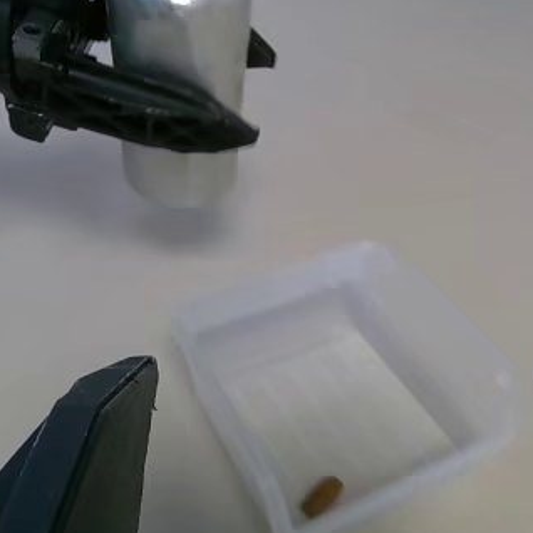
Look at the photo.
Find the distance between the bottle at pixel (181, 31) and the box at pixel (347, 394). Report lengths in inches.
Best guess: 6.1 in.
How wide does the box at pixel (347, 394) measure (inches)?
Approximately 4.9 in.
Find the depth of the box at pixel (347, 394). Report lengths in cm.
Depth: 28.5 cm.
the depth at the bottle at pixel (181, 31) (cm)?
Somewhere near 23.4 cm.
